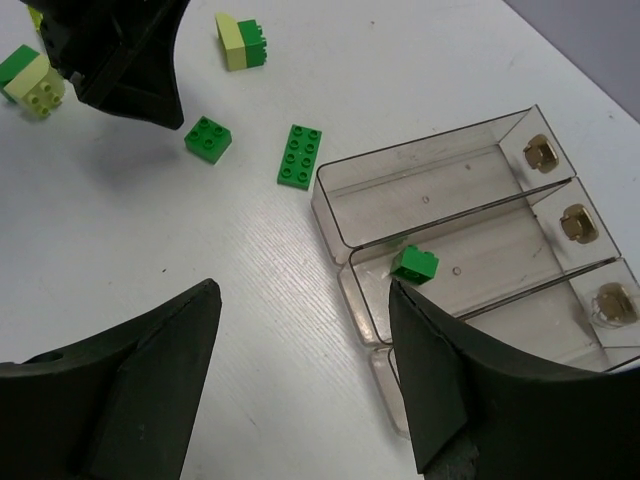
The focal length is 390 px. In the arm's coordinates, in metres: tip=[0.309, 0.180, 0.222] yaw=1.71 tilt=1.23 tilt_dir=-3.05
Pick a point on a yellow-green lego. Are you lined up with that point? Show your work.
Yellow-green lego: at (36, 87)
Where the gripper would land if it went straight down: (282, 343)
Error right in the picture: about -0.236 m
Error up in the picture: about 0.220 m
Picture right, in the arm's axes = (cos(yaw), sin(yaw)) = (cos(1.71), sin(1.71)) = (-0.139, 0.990)
Picture up, in the arm's axes = (-sin(yaw), cos(yaw)) = (-0.990, -0.139)
Move = error right * picture right + error up * picture up = -0.236 * (-0.139, 0.990) + 0.220 * (-0.990, -0.139) = (-0.185, -0.264) m
Target = tip + move = (0.309, 0.180) + (-0.185, -0.264) = (0.124, -0.084) m
Length of the move = sqrt((-0.185)^2 + (-0.264)^2) = 0.322 m
Lined up (within 0.02 m)? 0.322 >= 0.02, so no
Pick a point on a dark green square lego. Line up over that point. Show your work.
Dark green square lego: at (207, 140)
Where the gripper would land if it went straight down: (282, 343)
Error right in the picture: about -0.080 m
Error up in the picture: about 0.182 m
Picture right, in the arm's axes = (cos(yaw), sin(yaw)) = (cos(1.71), sin(1.71)) = (-0.139, 0.990)
Picture up, in the arm's axes = (-sin(yaw), cos(yaw)) = (-0.990, -0.139)
Move = error right * picture right + error up * picture up = -0.080 * (-0.139, 0.990) + 0.182 * (-0.990, -0.139) = (-0.169, -0.104) m
Target = tip + move = (0.309, 0.180) + (-0.169, -0.104) = (0.140, 0.076) m
Length of the move = sqrt((-0.169)^2 + (-0.104)^2) = 0.198 m
Lined up before the move (within 0.02 m)? 0.198 >= 0.02, so no
